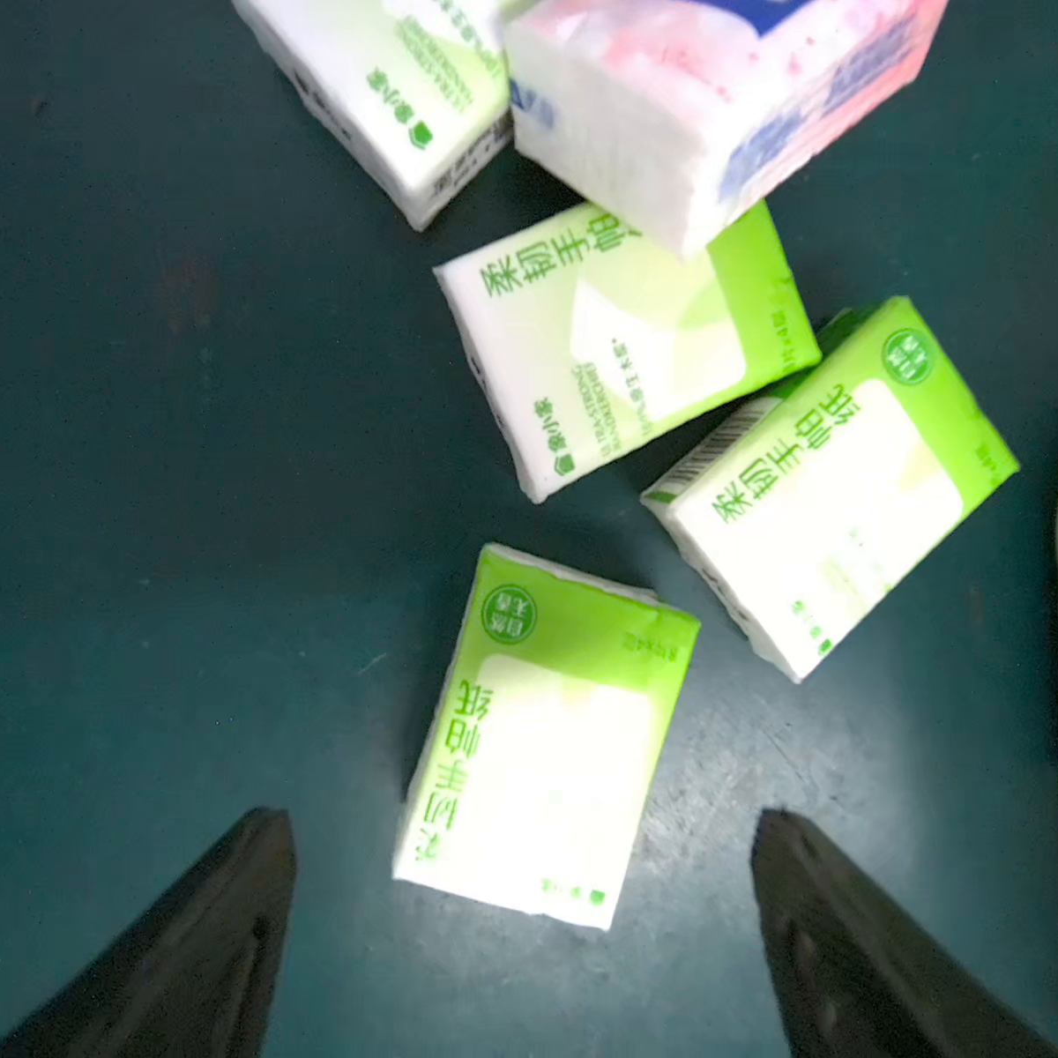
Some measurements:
Question: Please, the length of the light green pack at 572,655? Report lengths in metres. Number only.
Answer: 0.072

Question: width check, the light green pack at 572,655 vs 0.1 metres: is it wider
True or false?
Answer: false

Question: Let me know the depth of the light green pack at 572,655. Report lengths in metres. Number only.
Answer: 0.133

